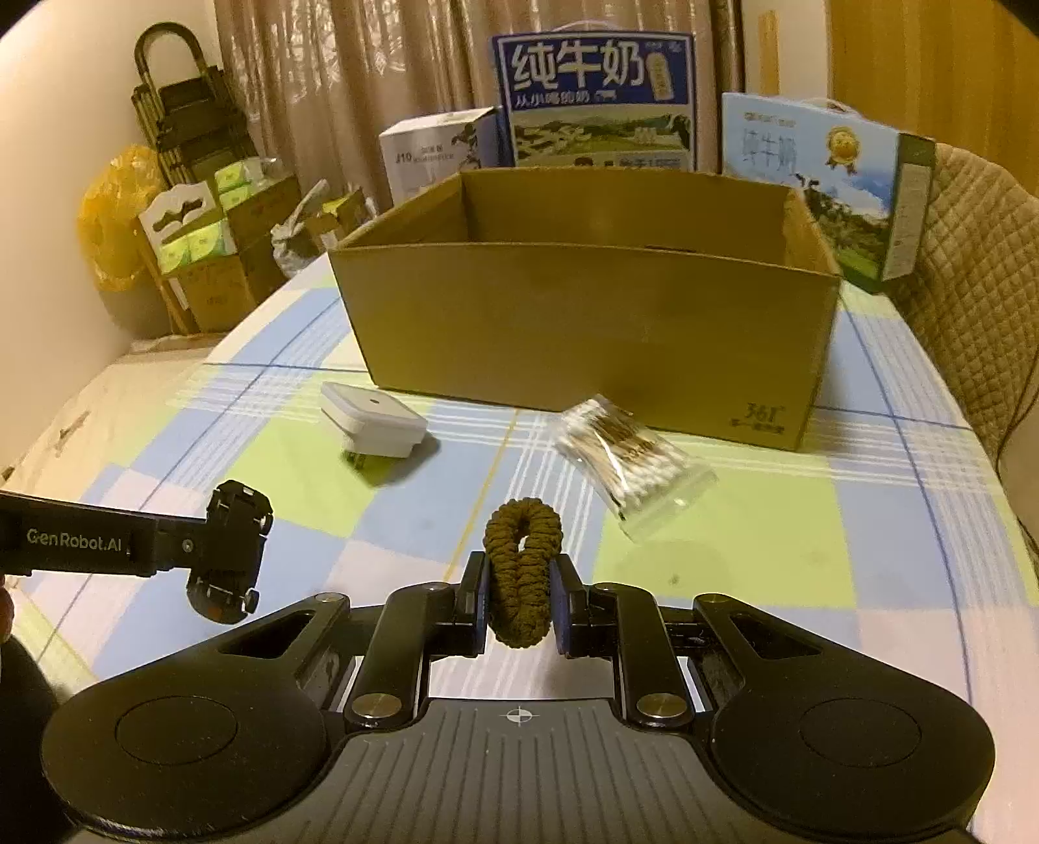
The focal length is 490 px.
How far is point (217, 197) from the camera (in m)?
1.22
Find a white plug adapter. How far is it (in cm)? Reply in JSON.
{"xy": [373, 419], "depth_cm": 28.8}
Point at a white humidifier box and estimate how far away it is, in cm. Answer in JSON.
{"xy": [431, 155], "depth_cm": 49.3}
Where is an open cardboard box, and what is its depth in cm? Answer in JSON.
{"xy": [584, 324], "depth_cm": 28.0}
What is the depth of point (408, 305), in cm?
31.8
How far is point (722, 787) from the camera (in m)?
0.04
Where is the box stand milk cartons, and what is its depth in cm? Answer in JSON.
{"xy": [595, 97], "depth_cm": 41.7}
